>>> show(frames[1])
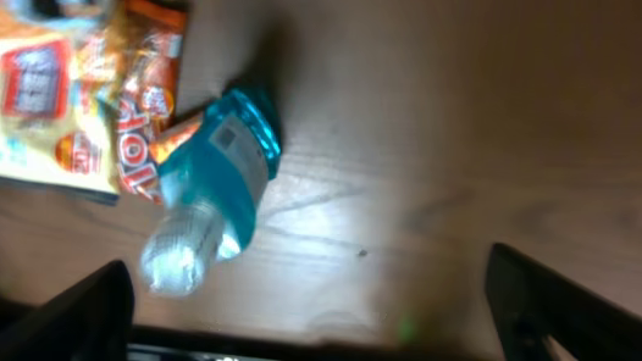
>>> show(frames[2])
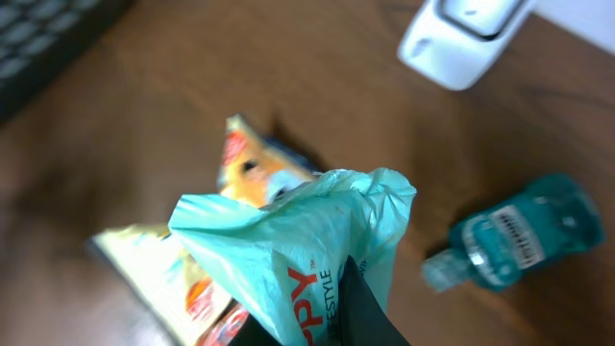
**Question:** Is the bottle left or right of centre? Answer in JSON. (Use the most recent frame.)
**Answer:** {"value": "right"}

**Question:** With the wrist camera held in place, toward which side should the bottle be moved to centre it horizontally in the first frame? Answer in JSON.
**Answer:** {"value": "right"}

